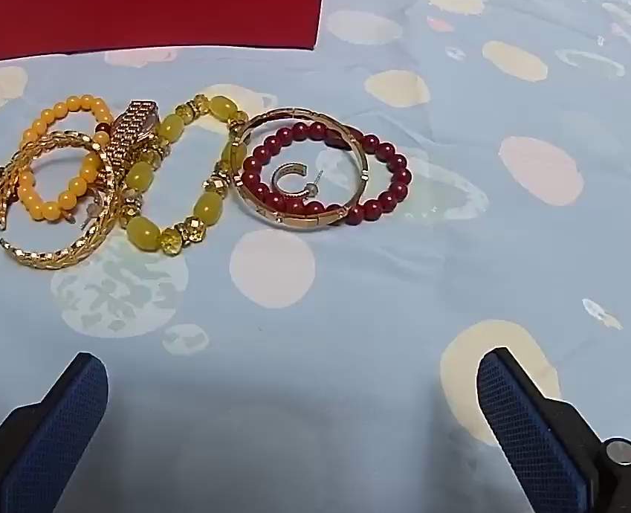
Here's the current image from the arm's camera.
- the blue spotted cloth at <550, 250> depth (from camera) (millimeters): 178
- depth to the gold watch at <131, 140> (millimeters): 175
- closest between the spot at <512, 255> and the empty red box at <141, 9>: spot at <512, 255>
- camera-to-spot at <520, 502> distance (millimeters): 121
- larger camera distance the spot at <342, 401> or the spot at <618, 296>: spot at <618, 296>
